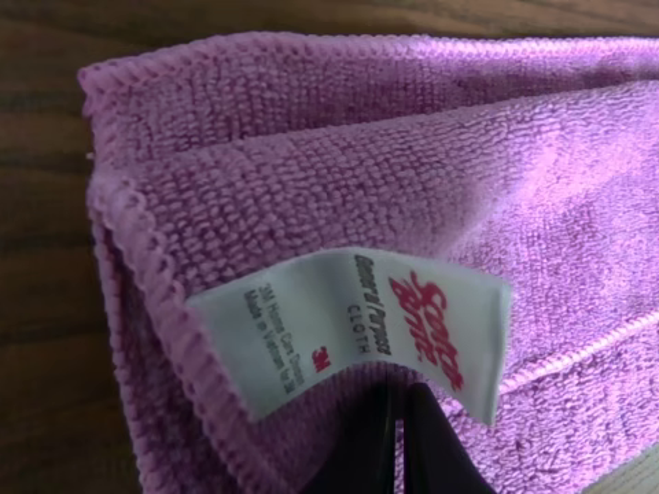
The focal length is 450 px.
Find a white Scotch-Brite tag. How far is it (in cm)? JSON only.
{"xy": [348, 306], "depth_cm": 8.2}
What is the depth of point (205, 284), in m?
0.071
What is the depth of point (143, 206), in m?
0.068
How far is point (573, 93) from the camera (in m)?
0.113
